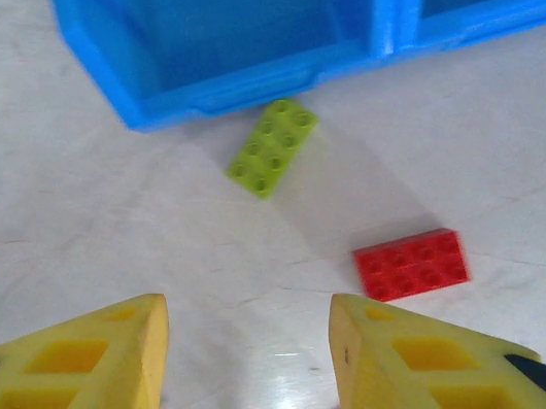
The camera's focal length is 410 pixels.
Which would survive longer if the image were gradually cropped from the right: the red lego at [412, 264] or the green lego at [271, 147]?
the green lego
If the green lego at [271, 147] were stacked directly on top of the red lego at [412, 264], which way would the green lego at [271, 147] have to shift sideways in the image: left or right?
right
